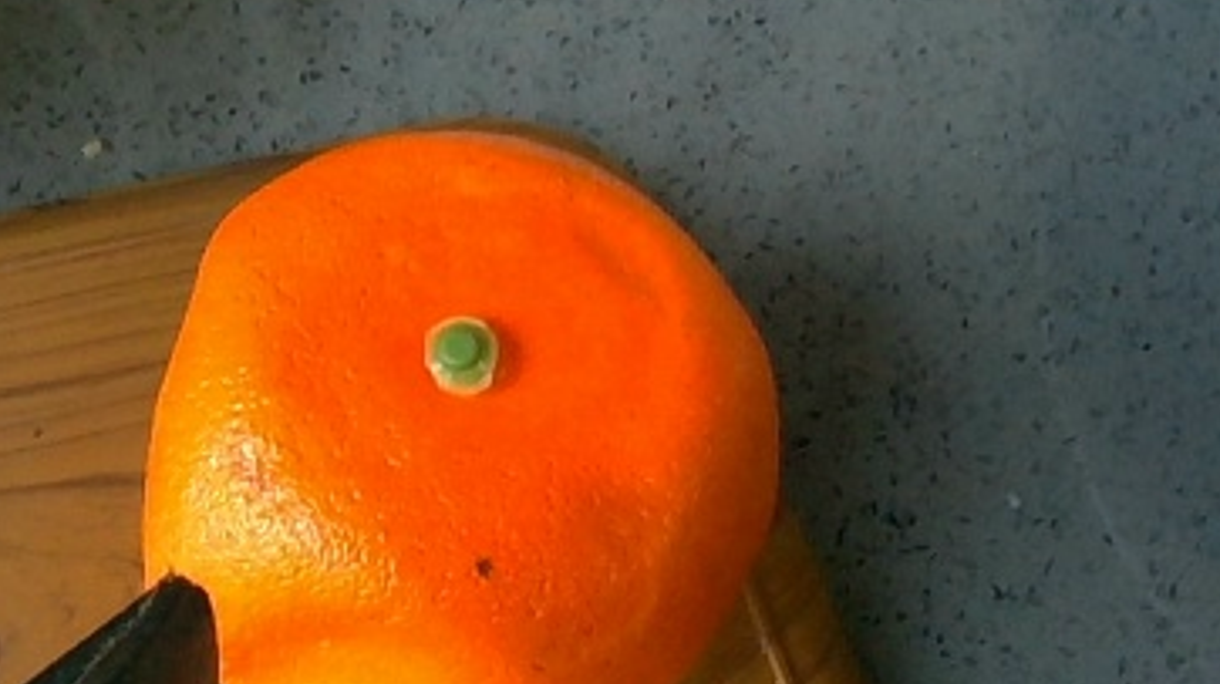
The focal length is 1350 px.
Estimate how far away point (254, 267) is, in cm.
14.1
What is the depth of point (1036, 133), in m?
0.248
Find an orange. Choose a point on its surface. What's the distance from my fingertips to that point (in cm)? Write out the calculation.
Where the fingertips would meet: pixel (743, 630), depth ≈ 10.2 cm
Orange: pixel (460, 443), depth ≈ 13.3 cm
Forward = object depth − fingertip depth = 13.3 − 10.2 = 3.1 cm
Right of the fingertips ≈ -2.5 cm
Down from the fingertips ≈ -1.2 cm
Straight-line distance = √(forward² + right² + down²) = √(3.1² + (-2.5)² + (-1.2)²) = 4.2 cm
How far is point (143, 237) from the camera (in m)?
0.199
